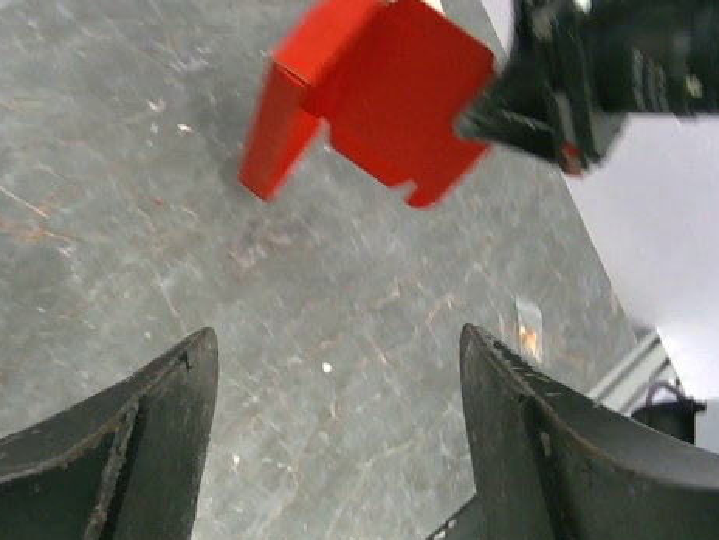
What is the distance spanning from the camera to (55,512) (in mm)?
65

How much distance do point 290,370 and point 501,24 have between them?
1.916ft

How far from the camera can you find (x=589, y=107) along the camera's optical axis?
27.8cm

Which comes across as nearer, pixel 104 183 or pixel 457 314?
pixel 104 183

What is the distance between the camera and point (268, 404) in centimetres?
41.2

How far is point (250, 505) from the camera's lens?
0.382 m

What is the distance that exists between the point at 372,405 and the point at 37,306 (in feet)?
0.809

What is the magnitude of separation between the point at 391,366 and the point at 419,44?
9.98 inches

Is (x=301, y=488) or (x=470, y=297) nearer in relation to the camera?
(x=301, y=488)

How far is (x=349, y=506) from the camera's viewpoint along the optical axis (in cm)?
42.8

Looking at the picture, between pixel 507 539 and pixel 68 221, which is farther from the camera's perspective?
pixel 68 221

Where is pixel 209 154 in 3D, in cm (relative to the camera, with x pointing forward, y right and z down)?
(44.4, -11.0, -8.5)

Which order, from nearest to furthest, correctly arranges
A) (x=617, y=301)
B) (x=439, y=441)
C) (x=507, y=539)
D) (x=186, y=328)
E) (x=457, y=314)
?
1. (x=507, y=539)
2. (x=186, y=328)
3. (x=439, y=441)
4. (x=457, y=314)
5. (x=617, y=301)

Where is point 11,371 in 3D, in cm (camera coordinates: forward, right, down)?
(32.0, -18.7, 5.4)

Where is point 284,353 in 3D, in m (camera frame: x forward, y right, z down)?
(0.433, -0.054, 0.059)

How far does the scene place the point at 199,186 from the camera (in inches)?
16.90

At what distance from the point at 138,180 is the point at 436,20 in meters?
0.216

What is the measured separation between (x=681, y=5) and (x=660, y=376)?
627 mm

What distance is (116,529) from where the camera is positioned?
8.3 cm

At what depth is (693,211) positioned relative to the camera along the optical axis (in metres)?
0.722

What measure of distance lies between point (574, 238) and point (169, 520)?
2.325 ft

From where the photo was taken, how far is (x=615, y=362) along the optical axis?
71.6 centimetres

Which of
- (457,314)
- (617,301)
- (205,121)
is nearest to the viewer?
(205,121)
